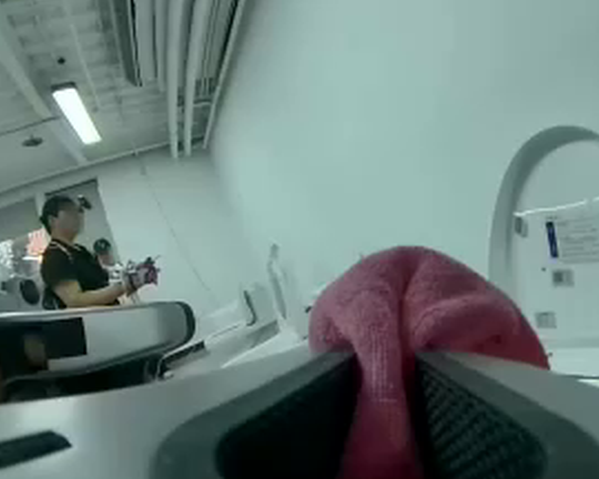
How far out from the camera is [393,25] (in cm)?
95.3

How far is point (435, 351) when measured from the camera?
0.096 meters

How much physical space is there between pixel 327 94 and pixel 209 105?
2260mm

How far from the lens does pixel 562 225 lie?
54.1cm

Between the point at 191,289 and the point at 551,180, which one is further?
the point at 191,289

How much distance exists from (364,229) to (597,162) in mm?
1162

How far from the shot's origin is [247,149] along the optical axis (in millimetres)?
2775

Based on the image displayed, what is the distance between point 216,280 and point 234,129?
6.585 feet

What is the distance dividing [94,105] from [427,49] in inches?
120.73

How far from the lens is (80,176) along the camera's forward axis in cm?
396.6

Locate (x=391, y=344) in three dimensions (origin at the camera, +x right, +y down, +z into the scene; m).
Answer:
(0.027, 0.033, 0.100)

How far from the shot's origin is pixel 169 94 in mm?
2752

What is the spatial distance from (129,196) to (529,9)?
4430mm

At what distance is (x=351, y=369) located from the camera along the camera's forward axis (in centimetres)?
10.2

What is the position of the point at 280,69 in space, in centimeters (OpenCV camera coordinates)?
(-14.0, -96.4, 179.8)

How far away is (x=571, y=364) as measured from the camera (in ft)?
1.760

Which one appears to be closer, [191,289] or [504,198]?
[504,198]

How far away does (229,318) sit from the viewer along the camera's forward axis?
128.02 inches

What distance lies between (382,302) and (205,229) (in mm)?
4334

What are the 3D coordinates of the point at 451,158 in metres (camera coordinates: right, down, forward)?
(0.477, -0.253, 0.961)

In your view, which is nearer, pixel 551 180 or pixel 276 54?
pixel 551 180

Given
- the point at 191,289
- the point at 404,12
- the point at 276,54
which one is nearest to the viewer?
the point at 404,12

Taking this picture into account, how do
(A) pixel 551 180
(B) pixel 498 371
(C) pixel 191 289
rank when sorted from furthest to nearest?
(C) pixel 191 289, (A) pixel 551 180, (B) pixel 498 371
